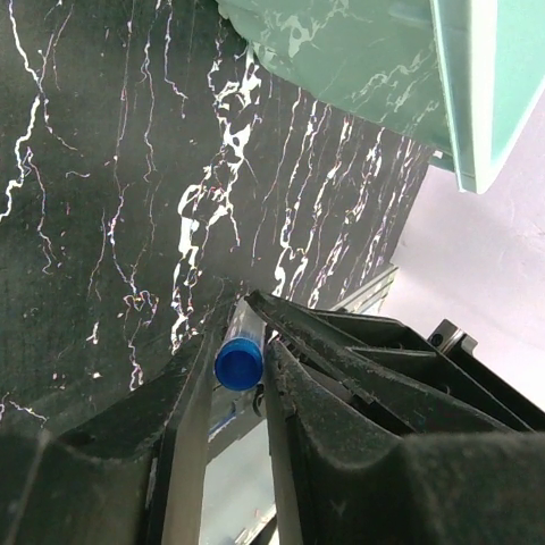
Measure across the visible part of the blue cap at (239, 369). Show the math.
Physical size ≈ 1.5 cm
Edge pixels: (239, 337), (239, 391)
Size in pixels = 391 − 337 = 54 px
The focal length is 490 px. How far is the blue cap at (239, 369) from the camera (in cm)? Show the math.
Depth = focal length × physical size / size in pixels = 490 × 1.5 / 54 = 13.6 cm
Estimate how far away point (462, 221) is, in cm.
74.1
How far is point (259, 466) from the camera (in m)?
0.737
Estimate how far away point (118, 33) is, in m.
0.208
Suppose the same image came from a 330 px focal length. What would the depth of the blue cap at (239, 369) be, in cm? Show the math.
Depth = focal length × physical size / size in pixels = 330 × 1.5 / 54 = 9.2 cm
